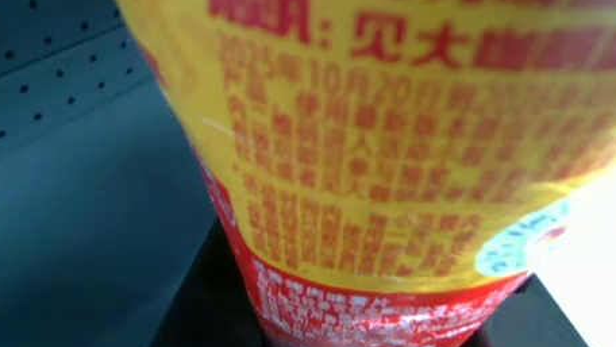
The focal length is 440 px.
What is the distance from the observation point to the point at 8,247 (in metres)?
0.255

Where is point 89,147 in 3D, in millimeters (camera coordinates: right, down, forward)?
(-153, -18, 311)

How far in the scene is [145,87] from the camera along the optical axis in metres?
0.361

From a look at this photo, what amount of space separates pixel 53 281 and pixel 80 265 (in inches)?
0.62

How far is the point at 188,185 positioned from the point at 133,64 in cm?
11.3

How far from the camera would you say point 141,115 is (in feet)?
1.116

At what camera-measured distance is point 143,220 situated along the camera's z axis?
0.281 meters

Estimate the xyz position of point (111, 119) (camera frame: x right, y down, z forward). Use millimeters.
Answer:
(-147, -40, 331)

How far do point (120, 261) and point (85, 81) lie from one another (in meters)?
0.139

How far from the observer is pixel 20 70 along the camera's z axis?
0.276 metres

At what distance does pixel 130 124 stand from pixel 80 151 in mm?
41

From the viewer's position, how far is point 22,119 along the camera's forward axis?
0.293m

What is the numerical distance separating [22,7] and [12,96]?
5.7 cm

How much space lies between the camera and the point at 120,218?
0.917 ft

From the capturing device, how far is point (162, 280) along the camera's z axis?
0.850ft

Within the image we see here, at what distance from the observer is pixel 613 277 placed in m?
0.467

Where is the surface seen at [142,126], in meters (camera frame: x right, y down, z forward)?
(-0.124, -0.035, 0.333)
